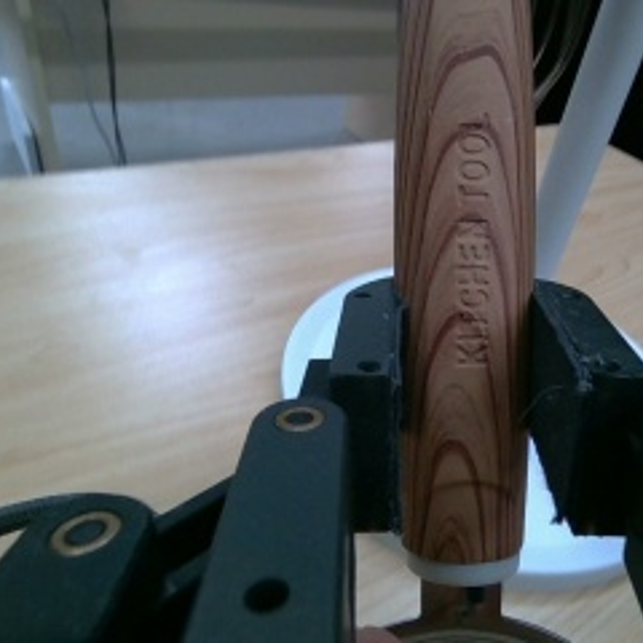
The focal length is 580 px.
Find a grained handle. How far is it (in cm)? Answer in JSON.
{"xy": [464, 116], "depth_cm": 9.8}
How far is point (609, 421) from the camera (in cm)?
8.0
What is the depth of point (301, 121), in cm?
238.9
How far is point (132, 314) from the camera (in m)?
0.306
